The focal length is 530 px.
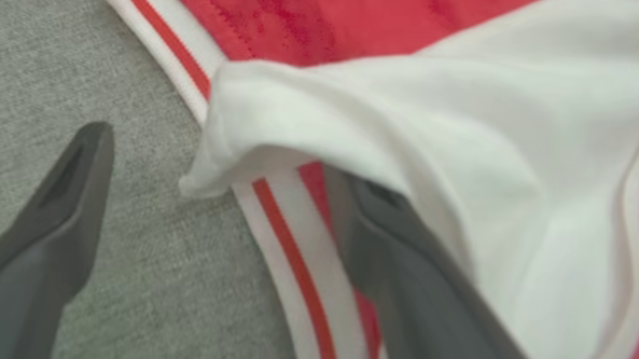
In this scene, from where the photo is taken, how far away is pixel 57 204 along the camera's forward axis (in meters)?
0.079

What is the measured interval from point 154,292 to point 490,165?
72mm

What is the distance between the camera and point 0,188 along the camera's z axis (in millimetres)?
108

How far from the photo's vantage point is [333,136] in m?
0.094

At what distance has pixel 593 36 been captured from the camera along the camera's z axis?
0.433 feet

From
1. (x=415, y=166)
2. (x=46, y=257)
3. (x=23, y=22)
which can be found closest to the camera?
(x=46, y=257)

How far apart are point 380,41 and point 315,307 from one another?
2.62 inches

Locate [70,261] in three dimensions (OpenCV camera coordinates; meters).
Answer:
(-0.038, 0.013, 0.078)

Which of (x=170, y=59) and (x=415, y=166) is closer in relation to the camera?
(x=415, y=166)

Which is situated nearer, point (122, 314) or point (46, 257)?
point (46, 257)

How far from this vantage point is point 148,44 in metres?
0.124

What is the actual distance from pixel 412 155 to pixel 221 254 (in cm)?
4.6

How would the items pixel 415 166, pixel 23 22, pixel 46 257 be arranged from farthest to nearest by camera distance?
pixel 23 22, pixel 415 166, pixel 46 257

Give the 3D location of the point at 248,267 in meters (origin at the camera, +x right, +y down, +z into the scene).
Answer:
(-0.015, 0.019, 0.116)

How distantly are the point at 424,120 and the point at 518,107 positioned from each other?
0.076 feet

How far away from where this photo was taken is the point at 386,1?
14.3cm

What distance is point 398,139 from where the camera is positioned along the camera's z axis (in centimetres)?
9.8

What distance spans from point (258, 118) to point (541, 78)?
6.6cm

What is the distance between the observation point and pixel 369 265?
87 mm

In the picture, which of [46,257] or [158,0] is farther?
[158,0]

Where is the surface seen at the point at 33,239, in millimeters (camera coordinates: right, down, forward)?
(-41, 9, 72)

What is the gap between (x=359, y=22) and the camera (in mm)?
135

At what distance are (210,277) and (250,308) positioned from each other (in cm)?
1.0
